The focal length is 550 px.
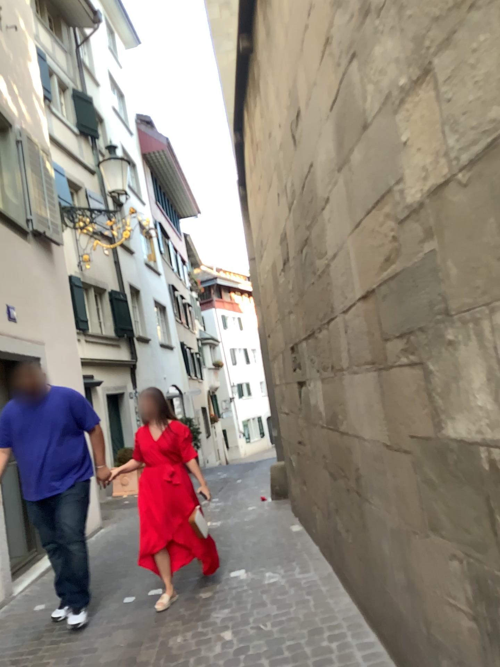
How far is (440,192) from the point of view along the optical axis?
4.89ft

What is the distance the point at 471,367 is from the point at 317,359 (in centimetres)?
199

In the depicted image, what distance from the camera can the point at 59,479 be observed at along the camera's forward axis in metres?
3.85

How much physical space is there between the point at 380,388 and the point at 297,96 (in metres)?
1.81

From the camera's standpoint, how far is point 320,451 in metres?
3.73

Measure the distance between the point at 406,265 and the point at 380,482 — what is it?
1.04 m

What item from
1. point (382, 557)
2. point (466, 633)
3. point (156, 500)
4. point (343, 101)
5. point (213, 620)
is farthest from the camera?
point (156, 500)

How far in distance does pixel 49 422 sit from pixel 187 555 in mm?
1427

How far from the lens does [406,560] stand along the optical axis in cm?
207

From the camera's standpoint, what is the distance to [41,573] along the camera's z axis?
476cm

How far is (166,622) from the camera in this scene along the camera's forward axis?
3.45 m

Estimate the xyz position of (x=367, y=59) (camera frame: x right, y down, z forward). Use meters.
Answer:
(0.41, -0.92, 1.89)

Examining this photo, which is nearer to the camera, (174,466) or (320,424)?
(320,424)

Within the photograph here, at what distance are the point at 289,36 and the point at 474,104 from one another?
2.18m

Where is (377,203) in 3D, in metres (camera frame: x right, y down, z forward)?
(0.46, -0.43, 1.94)

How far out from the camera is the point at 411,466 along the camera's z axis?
1943 millimetres

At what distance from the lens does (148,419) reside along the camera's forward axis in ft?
13.9

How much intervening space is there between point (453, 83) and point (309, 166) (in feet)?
5.26

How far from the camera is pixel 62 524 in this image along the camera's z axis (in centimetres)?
383

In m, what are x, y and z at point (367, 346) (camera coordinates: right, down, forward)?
(0.50, 0.08, 2.30)

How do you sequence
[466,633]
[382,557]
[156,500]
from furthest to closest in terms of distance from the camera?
1. [156,500]
2. [382,557]
3. [466,633]

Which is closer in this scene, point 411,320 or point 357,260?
point 411,320

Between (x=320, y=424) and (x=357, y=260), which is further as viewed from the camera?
(x=320, y=424)
